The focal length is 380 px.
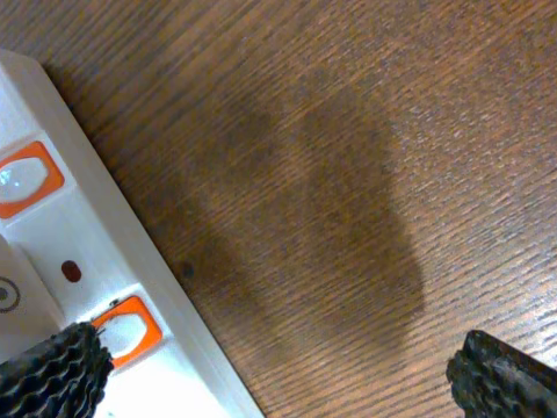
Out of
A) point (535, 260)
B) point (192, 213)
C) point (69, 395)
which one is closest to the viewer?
point (69, 395)

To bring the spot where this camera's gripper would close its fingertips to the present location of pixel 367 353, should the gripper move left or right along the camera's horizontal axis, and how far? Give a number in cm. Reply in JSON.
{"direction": "right", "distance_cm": 2.7}

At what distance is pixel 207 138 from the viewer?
0.123 m

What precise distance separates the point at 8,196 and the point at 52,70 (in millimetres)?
51

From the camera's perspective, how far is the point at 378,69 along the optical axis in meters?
0.108

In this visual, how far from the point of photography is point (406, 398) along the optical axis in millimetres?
118

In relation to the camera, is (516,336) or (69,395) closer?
(69,395)

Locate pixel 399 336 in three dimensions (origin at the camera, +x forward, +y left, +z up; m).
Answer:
(0.116, -0.038, -0.039)

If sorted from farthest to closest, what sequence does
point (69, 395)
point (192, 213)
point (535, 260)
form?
point (192, 213) > point (535, 260) > point (69, 395)

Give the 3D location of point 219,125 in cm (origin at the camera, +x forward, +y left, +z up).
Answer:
(12.2, 1.9, 2.7)

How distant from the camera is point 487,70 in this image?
101 mm

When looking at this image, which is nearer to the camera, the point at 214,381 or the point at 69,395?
the point at 69,395

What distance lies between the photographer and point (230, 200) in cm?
12.4

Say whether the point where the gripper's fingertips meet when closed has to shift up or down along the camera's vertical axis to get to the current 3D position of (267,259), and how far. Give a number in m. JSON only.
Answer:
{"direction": "up", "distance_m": 0.018}

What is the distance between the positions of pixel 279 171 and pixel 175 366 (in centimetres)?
6.6

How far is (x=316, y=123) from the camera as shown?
114 mm

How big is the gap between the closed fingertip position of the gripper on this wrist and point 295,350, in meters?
0.033

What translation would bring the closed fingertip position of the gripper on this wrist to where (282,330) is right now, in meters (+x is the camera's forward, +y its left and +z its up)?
(0.031, 0.000, -0.006)

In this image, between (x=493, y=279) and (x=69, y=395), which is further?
(x=493, y=279)

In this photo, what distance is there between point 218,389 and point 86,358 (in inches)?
1.68

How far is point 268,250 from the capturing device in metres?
0.123

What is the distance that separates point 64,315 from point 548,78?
0.487ft

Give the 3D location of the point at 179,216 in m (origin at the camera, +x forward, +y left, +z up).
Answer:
(0.129, 0.034, -0.003)

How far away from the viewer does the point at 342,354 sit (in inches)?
4.78

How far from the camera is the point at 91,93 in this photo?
13.1 centimetres

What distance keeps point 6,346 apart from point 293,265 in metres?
0.077

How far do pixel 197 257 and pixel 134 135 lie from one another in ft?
0.155
